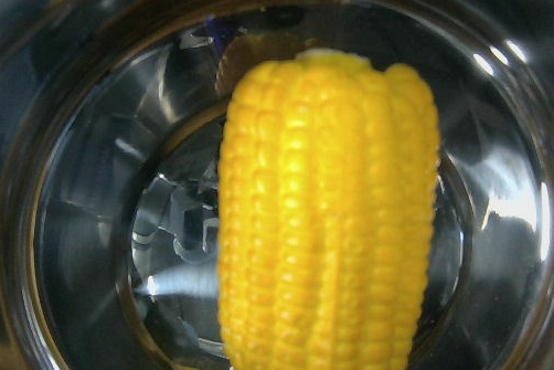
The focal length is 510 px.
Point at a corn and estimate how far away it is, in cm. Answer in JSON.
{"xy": [327, 165], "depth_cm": 10.8}
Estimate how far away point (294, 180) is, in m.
0.11
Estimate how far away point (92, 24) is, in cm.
12.6
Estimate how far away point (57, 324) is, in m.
0.18
